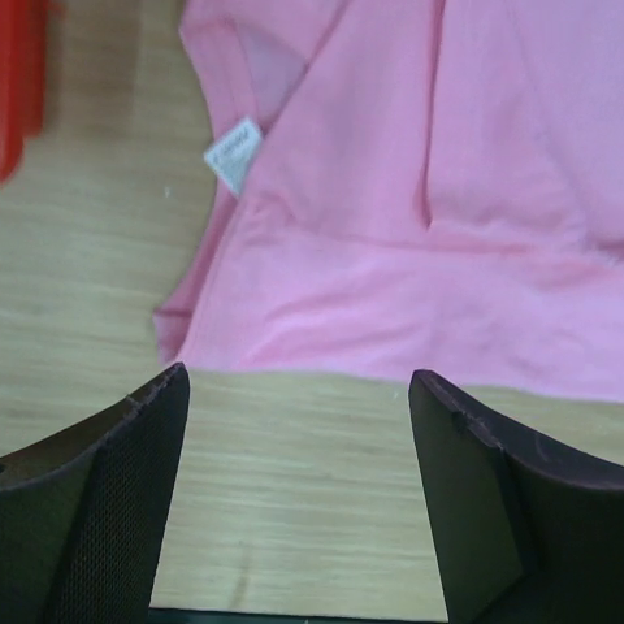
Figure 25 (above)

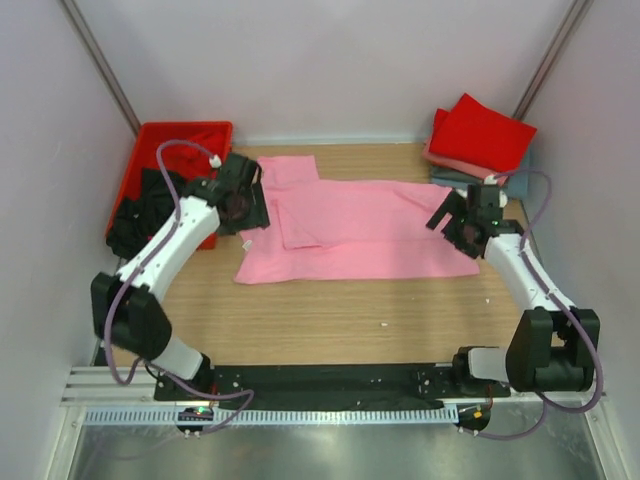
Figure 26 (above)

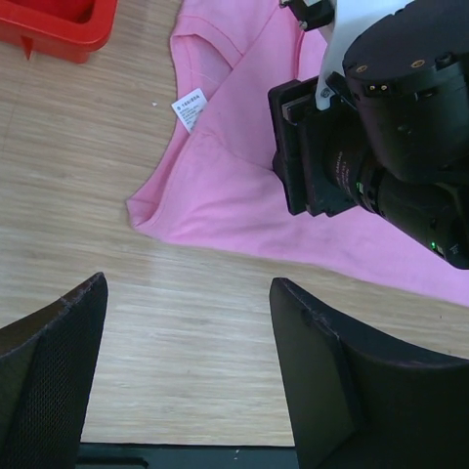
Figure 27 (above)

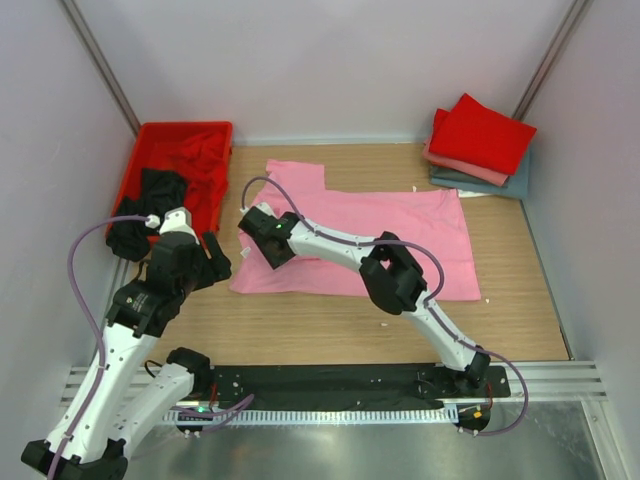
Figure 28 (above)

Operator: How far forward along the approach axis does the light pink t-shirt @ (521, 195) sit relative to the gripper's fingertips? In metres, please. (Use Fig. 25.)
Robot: 0.151 m
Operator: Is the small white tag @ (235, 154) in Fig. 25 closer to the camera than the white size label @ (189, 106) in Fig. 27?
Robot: yes
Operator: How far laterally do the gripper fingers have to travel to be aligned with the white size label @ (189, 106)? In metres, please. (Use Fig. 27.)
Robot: 0.005 m left
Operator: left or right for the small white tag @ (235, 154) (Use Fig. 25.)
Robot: left
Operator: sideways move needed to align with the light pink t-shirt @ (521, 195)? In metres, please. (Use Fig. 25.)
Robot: 0.121 m right
